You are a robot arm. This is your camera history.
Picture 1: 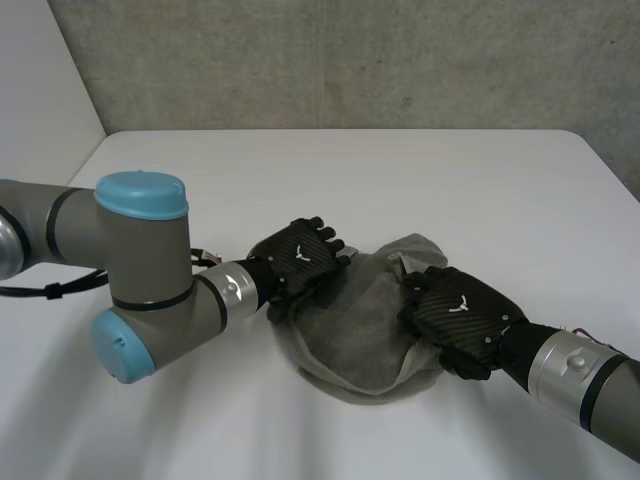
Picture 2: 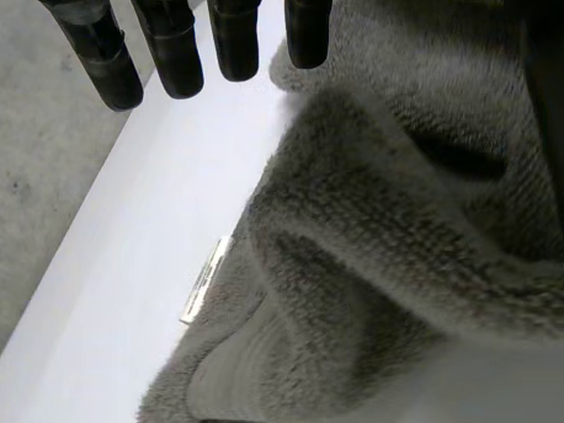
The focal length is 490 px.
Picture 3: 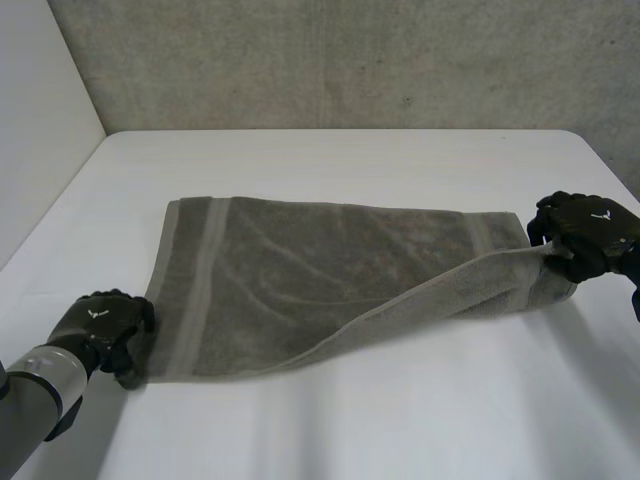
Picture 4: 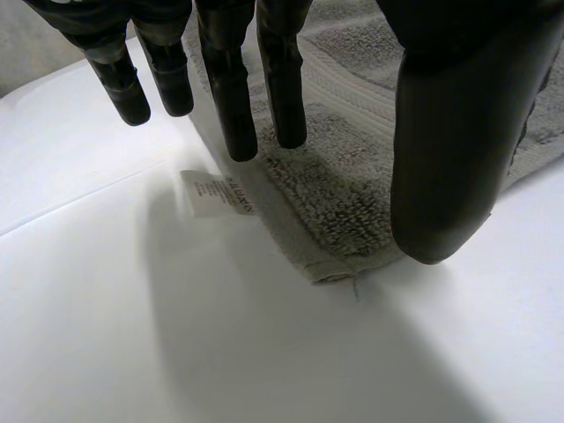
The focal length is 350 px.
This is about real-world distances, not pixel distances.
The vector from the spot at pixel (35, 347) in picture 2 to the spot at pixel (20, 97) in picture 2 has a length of 347 millimetres.
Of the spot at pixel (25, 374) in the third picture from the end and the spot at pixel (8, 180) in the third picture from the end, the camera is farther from the spot at pixel (8, 180) in the third picture from the end.
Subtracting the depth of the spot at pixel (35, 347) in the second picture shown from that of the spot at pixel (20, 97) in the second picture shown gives 177 millimetres.
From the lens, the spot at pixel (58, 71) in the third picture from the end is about 718 millimetres away.
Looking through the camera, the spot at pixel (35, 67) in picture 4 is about 615 millimetres away.
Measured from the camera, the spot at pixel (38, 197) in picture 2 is 646 millimetres away.
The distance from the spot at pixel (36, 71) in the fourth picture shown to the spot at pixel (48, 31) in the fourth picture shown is 75 millimetres.
